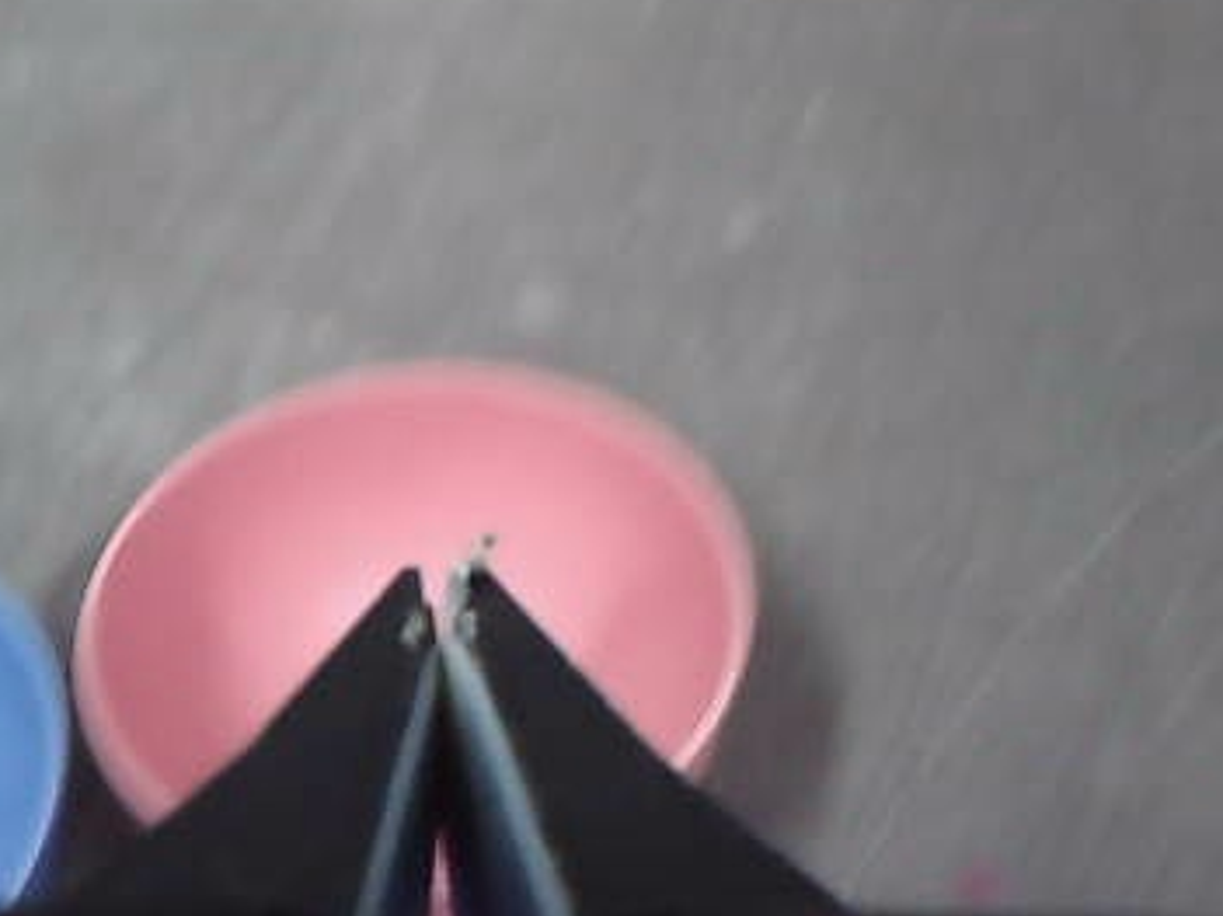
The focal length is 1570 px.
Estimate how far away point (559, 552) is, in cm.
41.3
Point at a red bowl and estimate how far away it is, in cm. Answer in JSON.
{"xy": [270, 534], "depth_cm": 41.1}
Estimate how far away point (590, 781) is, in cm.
9.2
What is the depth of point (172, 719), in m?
0.37
